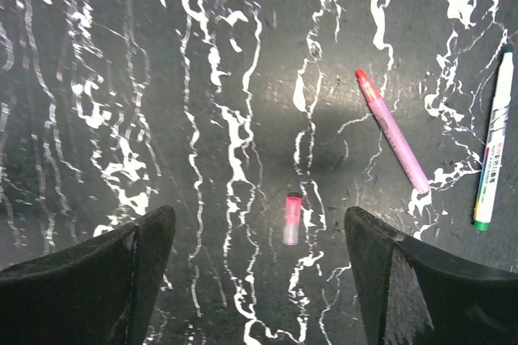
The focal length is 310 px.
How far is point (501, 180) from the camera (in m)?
0.235
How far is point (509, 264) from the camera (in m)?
0.247
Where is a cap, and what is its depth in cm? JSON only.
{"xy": [480, 226], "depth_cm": 23.6}
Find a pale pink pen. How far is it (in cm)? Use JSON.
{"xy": [391, 131], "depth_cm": 23.2}
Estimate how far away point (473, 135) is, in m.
0.232
